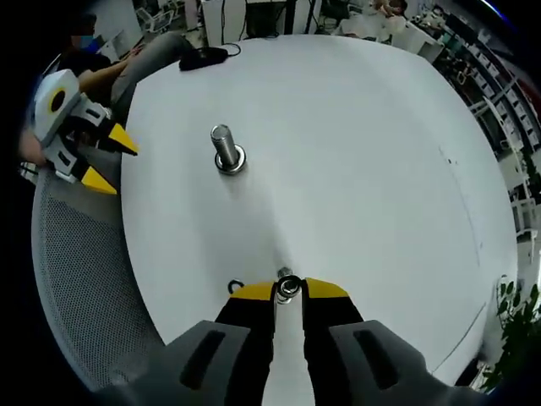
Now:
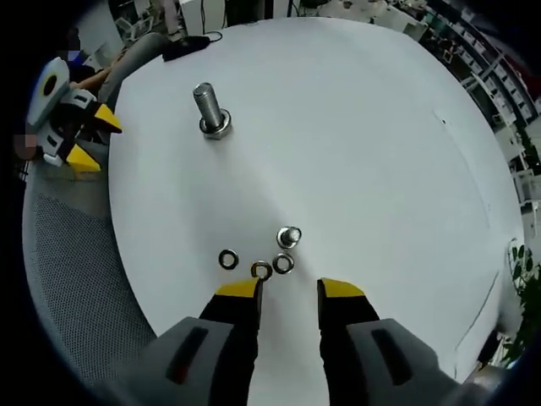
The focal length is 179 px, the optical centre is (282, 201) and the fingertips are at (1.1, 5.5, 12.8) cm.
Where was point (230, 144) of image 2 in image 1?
[244, 181]
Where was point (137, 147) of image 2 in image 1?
[150, 162]
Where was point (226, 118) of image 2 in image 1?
[241, 157]
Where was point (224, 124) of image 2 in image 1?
[239, 163]
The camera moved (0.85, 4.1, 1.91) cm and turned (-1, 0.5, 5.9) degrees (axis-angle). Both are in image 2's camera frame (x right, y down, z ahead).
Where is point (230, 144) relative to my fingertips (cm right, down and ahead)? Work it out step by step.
Same point in image 1: (244, 181)
Lens distortion: too large to triangulate
Depth by eye ≈ 18.3 cm
Right of the camera ≈ -5.8 cm
Down from the camera ≈ -6.3 cm
From the fingertips = (right, down, depth) - fingertips = (-5.8, -6.3, 18.3) - (1.1, 5.5, 12.8) = (-6.9, -11.8, 5.5) cm
Between the fingers? no
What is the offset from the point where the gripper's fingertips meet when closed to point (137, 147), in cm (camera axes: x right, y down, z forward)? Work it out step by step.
Same point in image 1: (150, 162)
Lens distortion: too large to triangulate
Depth by eye ≈ 17.8 cm
Right of the camera ≈ -20.3 cm
Down from the camera ≈ -7.5 cm
From the fingertips = (right, down, depth) - fingertips = (-20.3, -7.5, 17.8) - (1.1, 5.5, 12.8) = (-21.4, -13.0, 5.0) cm
Between the fingers? no
